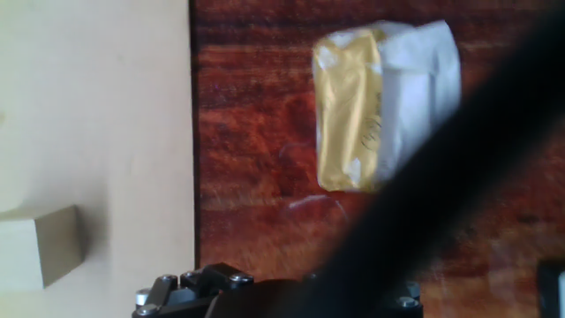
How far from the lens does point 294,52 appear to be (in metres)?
0.375

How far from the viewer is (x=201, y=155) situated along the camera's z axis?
0.388 meters

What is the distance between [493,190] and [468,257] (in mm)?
69

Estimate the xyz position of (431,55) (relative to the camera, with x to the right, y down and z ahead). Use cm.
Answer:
(12.6, -8.6, 34.6)

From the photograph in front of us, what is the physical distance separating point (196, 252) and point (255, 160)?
0.358 feet

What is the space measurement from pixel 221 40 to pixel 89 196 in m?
0.197

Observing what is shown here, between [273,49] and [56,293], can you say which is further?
[56,293]

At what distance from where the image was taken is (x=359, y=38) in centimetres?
32.7

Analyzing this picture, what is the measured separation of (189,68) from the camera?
1.231ft

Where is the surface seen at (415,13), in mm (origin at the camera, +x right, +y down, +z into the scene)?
(119, -129, 366)

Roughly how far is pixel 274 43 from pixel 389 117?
0.419 feet

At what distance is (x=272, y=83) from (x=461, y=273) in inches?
10.08

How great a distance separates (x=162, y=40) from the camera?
1.226 ft

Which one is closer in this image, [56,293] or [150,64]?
[150,64]

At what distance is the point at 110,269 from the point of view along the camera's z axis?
1.297ft

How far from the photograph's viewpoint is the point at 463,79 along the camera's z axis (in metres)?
0.368

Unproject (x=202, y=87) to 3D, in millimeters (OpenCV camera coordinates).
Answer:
(-79, -65, 382)

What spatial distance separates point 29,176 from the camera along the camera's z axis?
1.281 feet

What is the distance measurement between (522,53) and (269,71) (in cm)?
22.2

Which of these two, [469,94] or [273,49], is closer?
[469,94]

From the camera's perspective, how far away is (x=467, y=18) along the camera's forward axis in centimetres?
36.4
